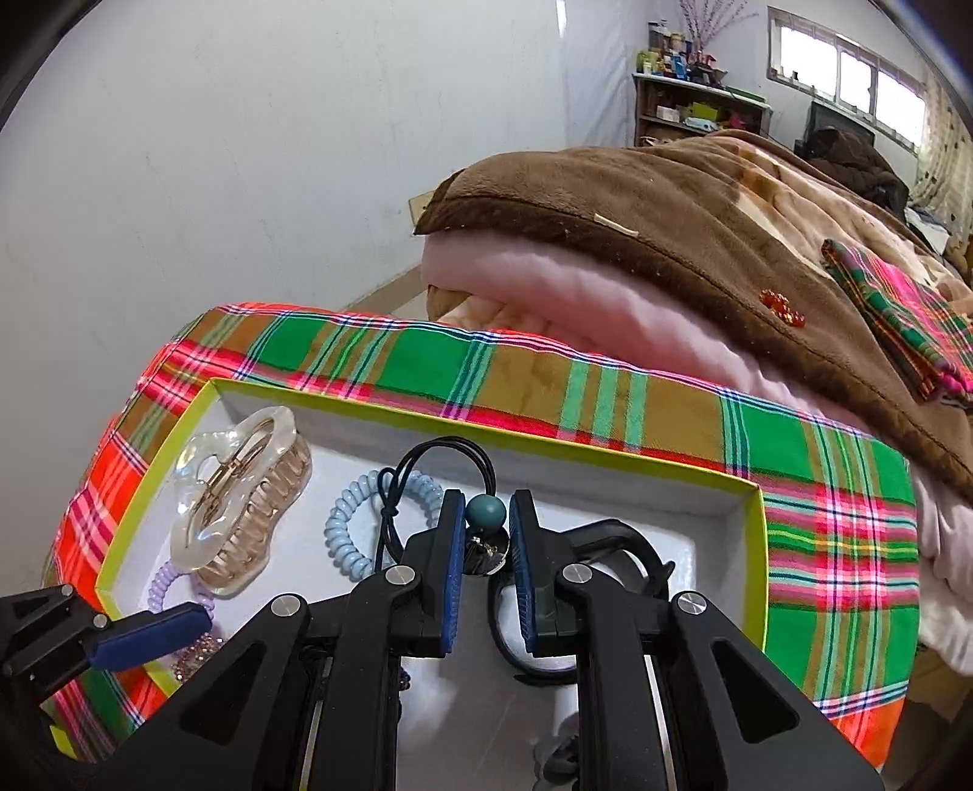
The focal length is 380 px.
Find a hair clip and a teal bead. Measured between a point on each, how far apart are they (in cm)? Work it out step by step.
Hair clip: pixel (228, 517), depth: about 11.7 cm
Teal bead: pixel (484, 512), depth: about 11.4 cm
Difference across the image: about 10.1 cm
Depth difference = 11.7 - 11.4 = 0.3 cm
Distance = sqrt(difference across the image^2 + depth difference^2) = sqrt(10.1^2 + 0.3^2) = 10.1 cm
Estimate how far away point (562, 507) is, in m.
0.146
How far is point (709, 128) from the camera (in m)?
1.236
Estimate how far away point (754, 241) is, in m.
0.311
